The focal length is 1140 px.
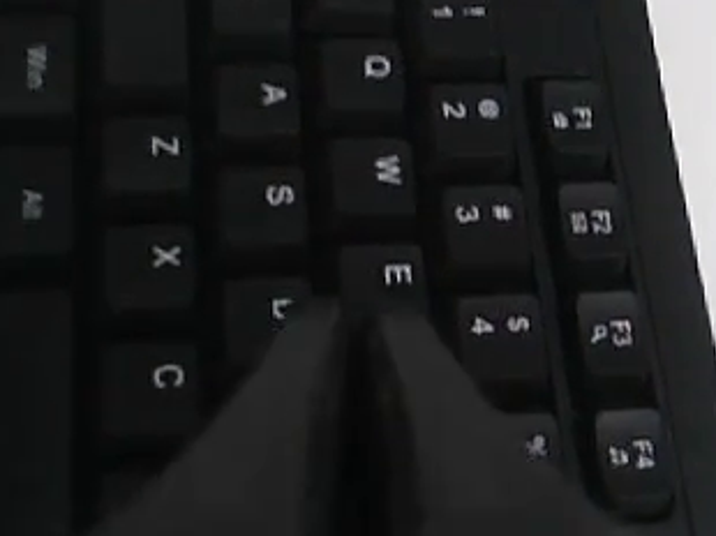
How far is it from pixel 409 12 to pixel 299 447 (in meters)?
0.132

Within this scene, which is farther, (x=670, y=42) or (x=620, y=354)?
(x=670, y=42)

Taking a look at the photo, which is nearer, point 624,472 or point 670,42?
point 624,472

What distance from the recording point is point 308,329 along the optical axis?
0.109m

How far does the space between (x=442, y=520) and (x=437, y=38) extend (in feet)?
0.456

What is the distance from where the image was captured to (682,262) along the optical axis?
0.658ft

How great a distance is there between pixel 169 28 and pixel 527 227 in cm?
7.1

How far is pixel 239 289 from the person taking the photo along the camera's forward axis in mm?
185

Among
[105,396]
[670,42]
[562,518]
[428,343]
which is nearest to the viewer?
[562,518]

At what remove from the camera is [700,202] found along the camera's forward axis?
9.01 inches

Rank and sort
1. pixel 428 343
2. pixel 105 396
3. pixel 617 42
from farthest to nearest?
pixel 617 42 > pixel 105 396 > pixel 428 343

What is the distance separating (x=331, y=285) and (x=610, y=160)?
0.056m

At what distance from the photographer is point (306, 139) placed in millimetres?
197

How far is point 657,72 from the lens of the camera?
0.691 feet

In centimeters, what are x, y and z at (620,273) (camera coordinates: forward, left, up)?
(19.8, -4.5, -0.1)

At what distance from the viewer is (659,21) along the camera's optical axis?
238mm

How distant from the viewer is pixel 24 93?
7.42 inches

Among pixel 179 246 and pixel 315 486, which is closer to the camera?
pixel 315 486

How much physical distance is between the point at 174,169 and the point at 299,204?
0.022 metres

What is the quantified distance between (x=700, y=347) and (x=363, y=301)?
0.058 m

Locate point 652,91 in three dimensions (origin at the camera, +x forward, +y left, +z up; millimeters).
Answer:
(209, -54, 33)

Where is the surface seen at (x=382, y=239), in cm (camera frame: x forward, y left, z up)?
(19.3, -0.4, 0.5)

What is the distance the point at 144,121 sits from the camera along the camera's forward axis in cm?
19.0
